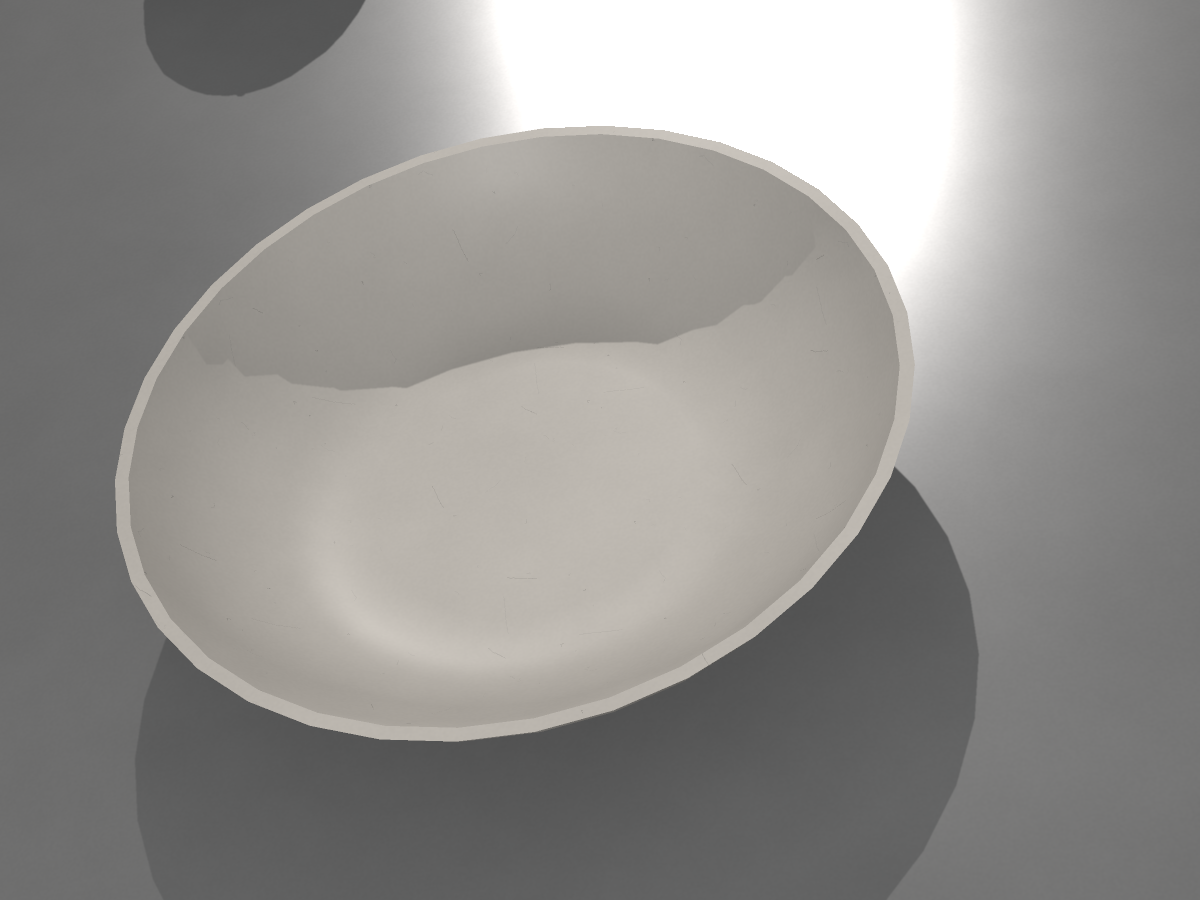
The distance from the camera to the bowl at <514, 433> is 0.48 metres.
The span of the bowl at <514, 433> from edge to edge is 0.17 metres.
